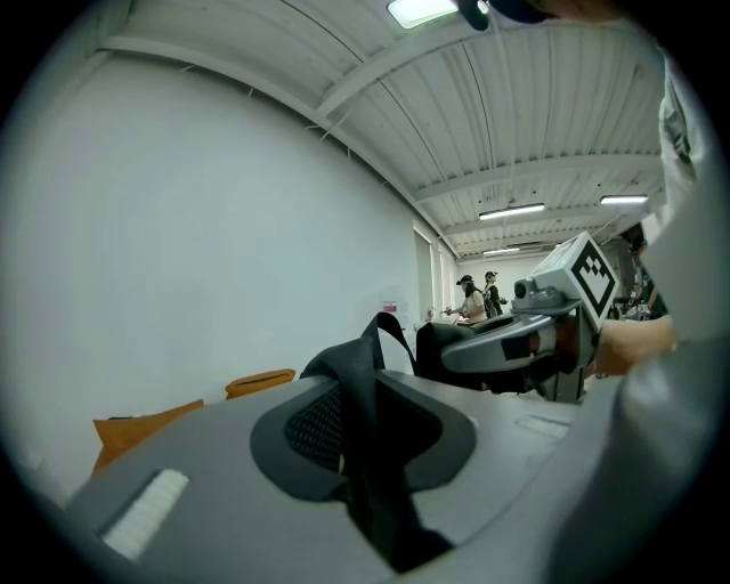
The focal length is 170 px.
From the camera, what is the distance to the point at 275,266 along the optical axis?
3.280ft

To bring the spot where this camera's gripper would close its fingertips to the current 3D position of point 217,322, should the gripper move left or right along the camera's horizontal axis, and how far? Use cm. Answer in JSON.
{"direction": "left", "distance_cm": 74.1}

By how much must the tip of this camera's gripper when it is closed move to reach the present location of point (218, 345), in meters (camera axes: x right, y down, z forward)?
(-0.734, 0.229, 0.582)

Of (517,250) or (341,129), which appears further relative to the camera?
(517,250)

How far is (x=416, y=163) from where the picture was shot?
6.440 ft

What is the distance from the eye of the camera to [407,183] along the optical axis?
2401 millimetres

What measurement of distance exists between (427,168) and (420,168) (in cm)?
9.7

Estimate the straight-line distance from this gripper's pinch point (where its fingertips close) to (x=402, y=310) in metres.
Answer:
1.578

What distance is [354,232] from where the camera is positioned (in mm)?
1633

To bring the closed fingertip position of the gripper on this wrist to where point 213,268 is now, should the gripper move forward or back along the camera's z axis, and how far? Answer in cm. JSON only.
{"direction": "forward", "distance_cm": 60.5}

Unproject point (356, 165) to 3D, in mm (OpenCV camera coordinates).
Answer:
(-78, -1447, 1769)

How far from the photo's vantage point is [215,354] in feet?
2.195

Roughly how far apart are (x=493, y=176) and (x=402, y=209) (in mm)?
1461

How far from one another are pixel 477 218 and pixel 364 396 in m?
4.607

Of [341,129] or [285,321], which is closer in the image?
[285,321]

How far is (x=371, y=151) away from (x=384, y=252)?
1.222m

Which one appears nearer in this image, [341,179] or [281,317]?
[281,317]

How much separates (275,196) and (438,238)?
13.664 ft

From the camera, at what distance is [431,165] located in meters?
1.979

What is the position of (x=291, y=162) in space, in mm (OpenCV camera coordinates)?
(-558, -987, 1107)

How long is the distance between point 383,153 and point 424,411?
2.473 meters

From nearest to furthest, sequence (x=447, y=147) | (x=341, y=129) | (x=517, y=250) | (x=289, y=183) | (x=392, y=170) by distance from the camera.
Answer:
1. (x=289, y=183)
2. (x=341, y=129)
3. (x=447, y=147)
4. (x=392, y=170)
5. (x=517, y=250)

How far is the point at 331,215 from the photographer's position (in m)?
1.413

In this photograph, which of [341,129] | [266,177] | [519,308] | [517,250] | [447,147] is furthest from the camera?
[517,250]

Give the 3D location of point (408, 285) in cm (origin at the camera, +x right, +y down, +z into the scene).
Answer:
(67.3, -4.8, 248.2)

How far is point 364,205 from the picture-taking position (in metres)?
1.810

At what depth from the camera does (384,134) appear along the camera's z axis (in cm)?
150.5
